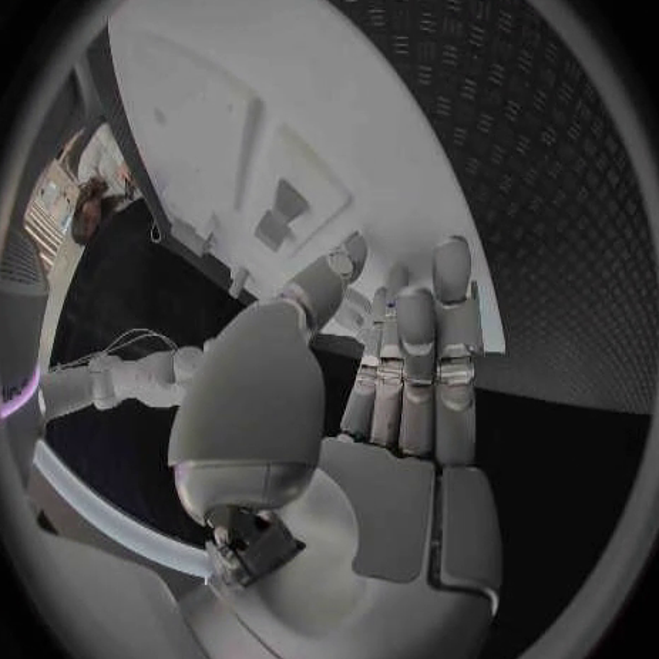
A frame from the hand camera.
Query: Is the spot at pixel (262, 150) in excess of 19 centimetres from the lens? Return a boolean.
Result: False
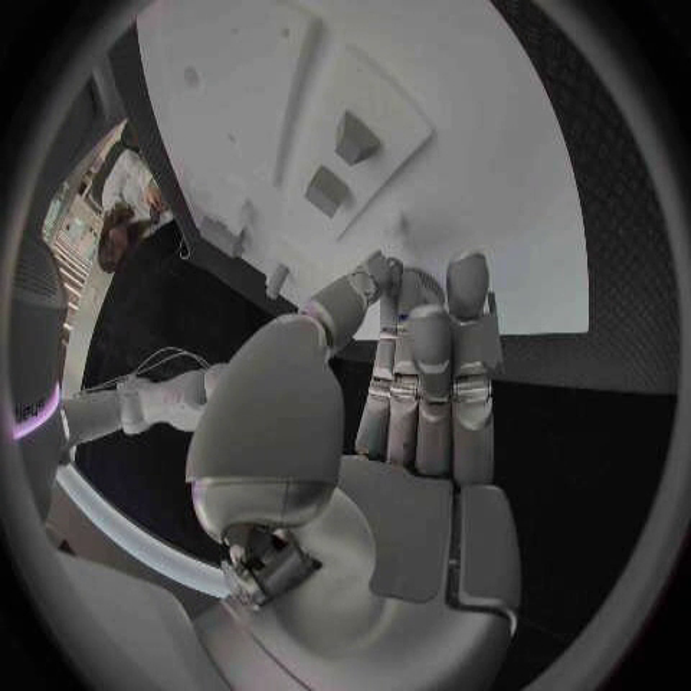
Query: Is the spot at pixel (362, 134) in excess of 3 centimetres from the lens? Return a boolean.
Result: True
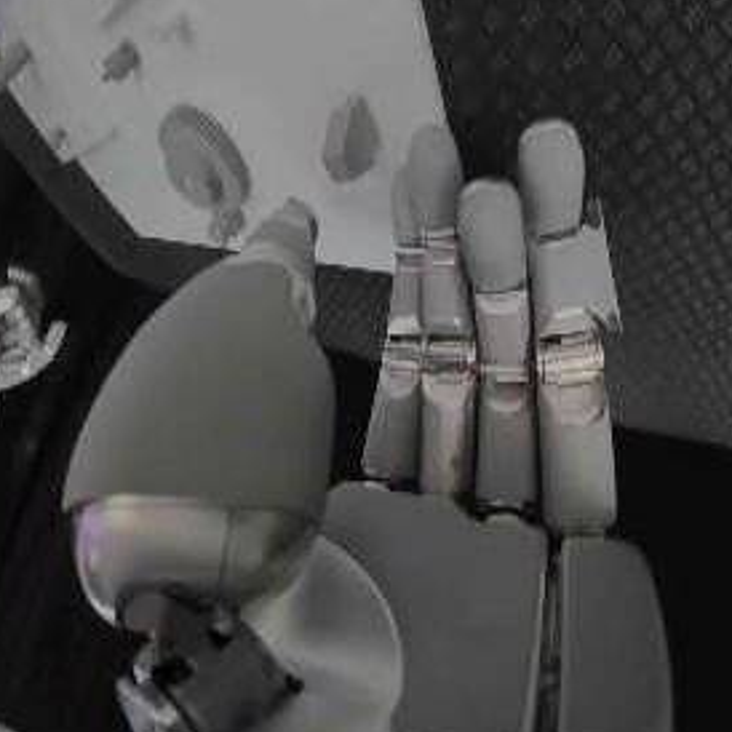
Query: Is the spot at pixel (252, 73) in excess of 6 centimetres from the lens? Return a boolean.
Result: True
